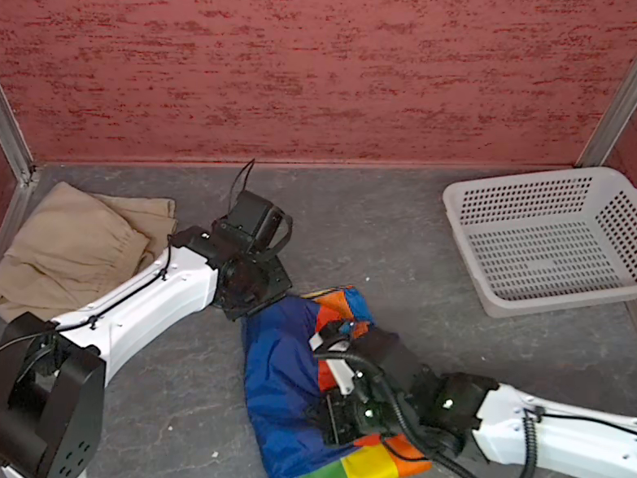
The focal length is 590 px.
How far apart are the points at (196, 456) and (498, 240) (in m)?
0.668
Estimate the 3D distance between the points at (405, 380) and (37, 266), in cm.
70.1
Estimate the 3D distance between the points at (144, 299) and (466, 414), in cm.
33.7
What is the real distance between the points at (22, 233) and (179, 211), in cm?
28.9
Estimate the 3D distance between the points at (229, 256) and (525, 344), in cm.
60.2
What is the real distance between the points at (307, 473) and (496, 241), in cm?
57.5
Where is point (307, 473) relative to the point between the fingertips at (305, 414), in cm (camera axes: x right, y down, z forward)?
0.2, 7.8, -0.9
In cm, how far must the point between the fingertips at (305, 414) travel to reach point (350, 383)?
10.4
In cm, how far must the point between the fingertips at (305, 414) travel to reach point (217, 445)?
15.4
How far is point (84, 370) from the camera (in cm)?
46.5
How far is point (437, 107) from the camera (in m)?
1.156
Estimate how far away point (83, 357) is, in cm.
47.7
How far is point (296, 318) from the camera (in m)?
0.927
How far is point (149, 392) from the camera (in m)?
0.923
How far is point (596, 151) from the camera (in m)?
1.221
